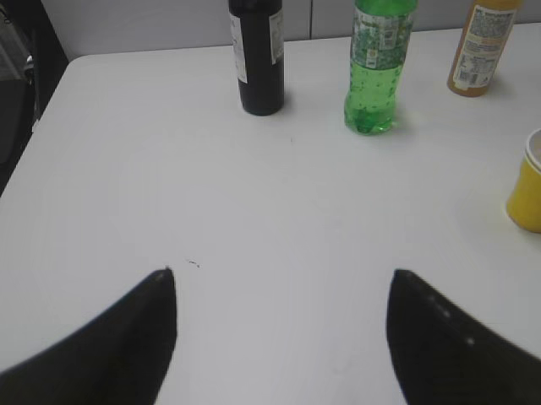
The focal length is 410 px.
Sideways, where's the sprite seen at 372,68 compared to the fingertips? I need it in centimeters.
Looks like 9.7 cm to the right.
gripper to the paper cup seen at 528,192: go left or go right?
I'm going with right.
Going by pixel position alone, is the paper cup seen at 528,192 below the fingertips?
No.
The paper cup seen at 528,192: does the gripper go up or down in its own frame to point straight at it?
You'd move down.
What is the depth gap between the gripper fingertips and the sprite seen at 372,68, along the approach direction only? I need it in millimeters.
Estimated 342 mm.
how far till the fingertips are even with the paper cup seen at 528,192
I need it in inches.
About 9.4 in, forward only.
